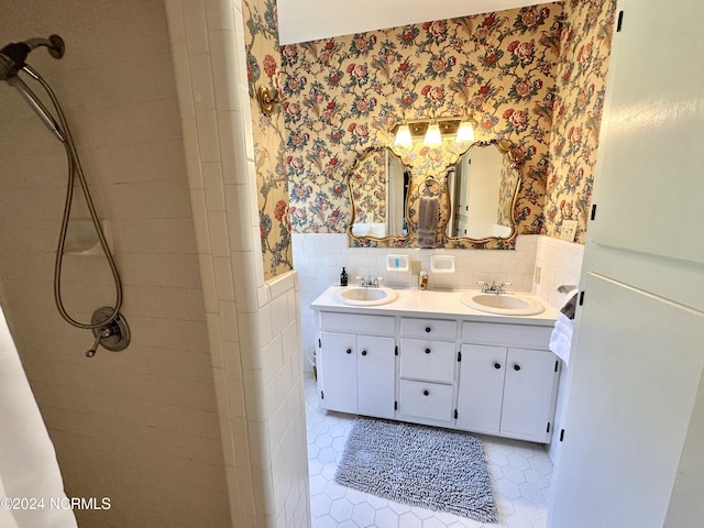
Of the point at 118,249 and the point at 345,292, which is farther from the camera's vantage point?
the point at 345,292

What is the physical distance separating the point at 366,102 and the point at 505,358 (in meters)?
1.98

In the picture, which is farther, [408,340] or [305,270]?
[305,270]

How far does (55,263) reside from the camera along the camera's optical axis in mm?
938

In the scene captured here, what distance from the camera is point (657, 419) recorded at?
2.10ft

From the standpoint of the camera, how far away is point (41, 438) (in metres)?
0.37

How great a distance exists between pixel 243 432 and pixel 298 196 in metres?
1.90

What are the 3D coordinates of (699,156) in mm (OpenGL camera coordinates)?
(666, 206, -546)

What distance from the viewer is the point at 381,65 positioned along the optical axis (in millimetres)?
2027

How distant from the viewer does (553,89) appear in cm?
184

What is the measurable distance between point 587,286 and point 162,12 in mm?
1448

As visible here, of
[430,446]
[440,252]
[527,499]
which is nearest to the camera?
[527,499]

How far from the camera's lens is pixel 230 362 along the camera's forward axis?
0.79 metres

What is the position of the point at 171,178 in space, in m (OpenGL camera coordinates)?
(-0.50, 0.24, -0.79)

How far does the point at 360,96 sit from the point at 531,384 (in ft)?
7.38

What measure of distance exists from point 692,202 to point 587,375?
60cm

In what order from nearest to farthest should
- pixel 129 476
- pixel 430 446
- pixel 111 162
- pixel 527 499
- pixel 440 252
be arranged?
pixel 111 162
pixel 129 476
pixel 527 499
pixel 430 446
pixel 440 252

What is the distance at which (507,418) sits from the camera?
1791 mm

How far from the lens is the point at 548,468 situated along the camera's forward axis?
1.69 metres

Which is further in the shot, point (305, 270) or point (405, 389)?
point (305, 270)

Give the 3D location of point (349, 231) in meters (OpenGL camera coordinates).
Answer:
(-0.02, 0.26, -2.32)

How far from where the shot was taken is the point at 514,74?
1.87 metres

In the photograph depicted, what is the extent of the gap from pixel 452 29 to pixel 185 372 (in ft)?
8.02
